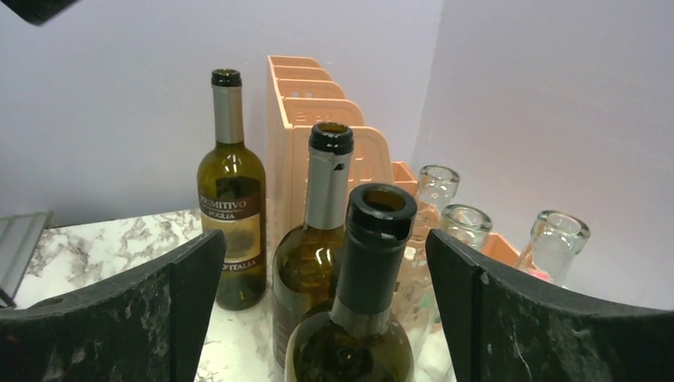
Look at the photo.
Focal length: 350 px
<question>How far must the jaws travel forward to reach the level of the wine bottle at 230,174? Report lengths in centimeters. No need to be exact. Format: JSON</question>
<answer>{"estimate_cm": 16}</answer>
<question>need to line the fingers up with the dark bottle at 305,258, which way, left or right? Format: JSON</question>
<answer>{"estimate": "left"}</answer>
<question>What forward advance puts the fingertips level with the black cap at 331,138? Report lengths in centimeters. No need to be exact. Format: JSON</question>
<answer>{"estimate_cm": 8}</answer>
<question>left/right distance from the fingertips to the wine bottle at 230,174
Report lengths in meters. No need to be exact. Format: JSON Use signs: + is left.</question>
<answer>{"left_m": 0.11}</answer>
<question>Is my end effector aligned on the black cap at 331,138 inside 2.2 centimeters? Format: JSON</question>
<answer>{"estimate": true}</answer>
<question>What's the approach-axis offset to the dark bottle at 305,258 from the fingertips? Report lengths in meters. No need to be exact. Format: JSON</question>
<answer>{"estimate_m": 0.04}</answer>
